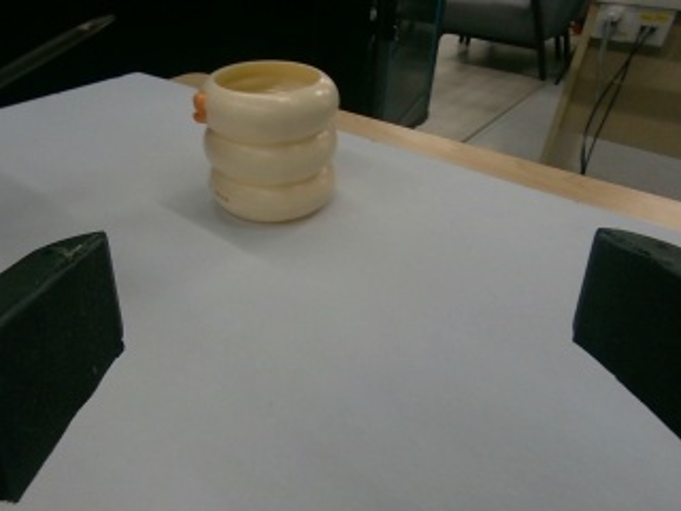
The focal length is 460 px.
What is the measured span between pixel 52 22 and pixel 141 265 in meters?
1.16

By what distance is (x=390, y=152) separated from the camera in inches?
18.52

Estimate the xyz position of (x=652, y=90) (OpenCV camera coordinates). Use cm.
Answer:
(84.0, -44.6, 128.9)

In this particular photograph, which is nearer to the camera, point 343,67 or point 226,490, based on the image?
point 226,490

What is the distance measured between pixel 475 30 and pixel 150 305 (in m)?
3.43

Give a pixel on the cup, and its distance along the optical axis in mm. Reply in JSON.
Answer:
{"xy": [271, 139], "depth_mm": 313}

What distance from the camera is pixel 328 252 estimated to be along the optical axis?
0.33m

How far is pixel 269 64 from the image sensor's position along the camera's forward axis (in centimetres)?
36.5

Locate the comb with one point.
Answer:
[7,75]

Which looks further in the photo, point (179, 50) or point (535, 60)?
point (535, 60)

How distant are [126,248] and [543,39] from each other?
3.44 m

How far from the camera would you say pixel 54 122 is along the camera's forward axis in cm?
49.9

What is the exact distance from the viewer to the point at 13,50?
107.6 cm

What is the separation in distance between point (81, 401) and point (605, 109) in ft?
5.21

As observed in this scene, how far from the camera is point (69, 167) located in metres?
0.42

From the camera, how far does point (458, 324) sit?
0.28 metres

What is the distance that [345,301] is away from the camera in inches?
11.53

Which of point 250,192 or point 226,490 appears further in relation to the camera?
point 250,192

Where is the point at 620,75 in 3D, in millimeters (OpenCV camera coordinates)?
(770, -497, 1313)
